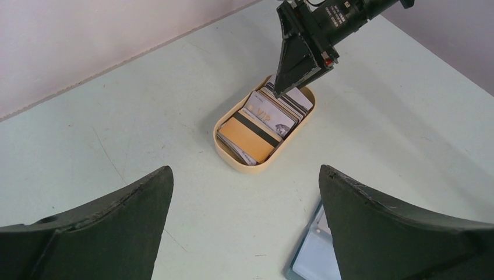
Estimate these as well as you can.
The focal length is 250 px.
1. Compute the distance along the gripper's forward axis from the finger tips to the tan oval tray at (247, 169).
0.123 meters
